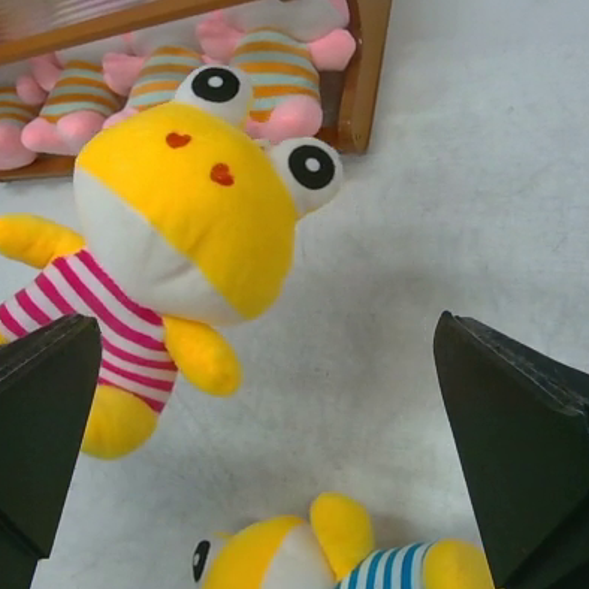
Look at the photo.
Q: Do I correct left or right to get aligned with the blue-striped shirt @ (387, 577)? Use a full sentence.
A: From the hand's current position, the blue-striped shirt is to the right.
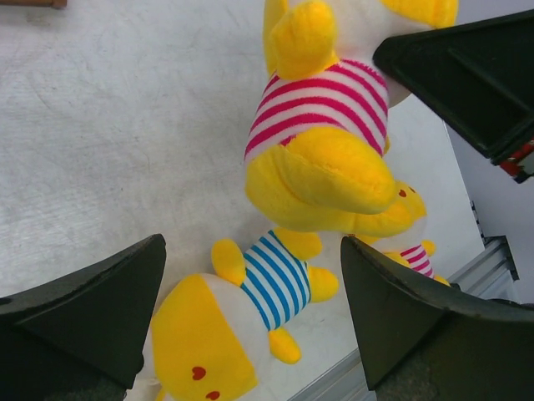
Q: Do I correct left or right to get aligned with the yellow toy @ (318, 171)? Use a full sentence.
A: From the hand's current position, the yellow toy @ (318, 171) is to the right.
